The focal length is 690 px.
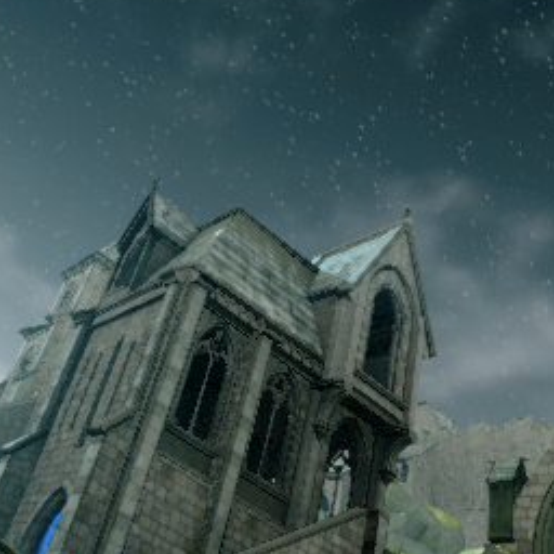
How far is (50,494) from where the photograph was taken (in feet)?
74.7

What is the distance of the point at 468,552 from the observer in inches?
957

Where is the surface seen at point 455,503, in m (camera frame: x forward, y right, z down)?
(60.46, 13.61, 18.07)

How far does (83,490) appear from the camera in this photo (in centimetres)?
1907

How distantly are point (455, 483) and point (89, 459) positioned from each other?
47368 millimetres

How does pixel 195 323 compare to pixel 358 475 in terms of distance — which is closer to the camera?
pixel 195 323

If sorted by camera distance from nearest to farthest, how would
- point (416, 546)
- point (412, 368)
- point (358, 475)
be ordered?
point (358, 475), point (412, 368), point (416, 546)

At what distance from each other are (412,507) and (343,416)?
25.2 m

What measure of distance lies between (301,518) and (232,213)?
42.7 ft

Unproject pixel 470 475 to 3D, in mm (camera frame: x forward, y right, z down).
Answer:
(60961, 14911, 15897)

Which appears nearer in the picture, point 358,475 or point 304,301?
point 358,475

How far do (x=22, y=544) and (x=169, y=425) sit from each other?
658 cm

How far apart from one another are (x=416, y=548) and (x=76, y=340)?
28.6m

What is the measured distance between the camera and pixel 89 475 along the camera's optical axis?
19.3 metres

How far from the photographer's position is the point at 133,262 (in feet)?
100

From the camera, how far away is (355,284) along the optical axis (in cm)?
2876

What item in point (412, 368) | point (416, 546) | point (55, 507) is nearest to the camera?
point (55, 507)

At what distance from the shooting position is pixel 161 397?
836 inches

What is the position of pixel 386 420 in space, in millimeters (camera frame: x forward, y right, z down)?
(28374, 3914, 5507)

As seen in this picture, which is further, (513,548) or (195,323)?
(513,548)

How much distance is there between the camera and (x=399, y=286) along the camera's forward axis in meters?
31.4

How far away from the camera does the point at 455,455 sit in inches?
2481

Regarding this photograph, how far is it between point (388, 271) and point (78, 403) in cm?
1428
